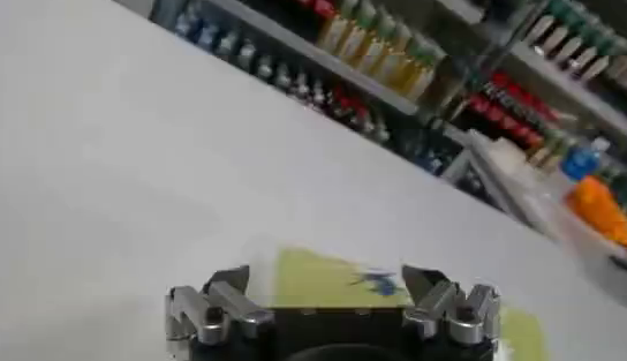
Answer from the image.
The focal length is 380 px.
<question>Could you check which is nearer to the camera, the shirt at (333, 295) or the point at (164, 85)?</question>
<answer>The shirt at (333, 295).</answer>
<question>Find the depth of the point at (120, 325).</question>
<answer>~22.1 cm.</answer>
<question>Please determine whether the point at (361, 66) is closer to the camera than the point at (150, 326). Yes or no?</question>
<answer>No.</answer>
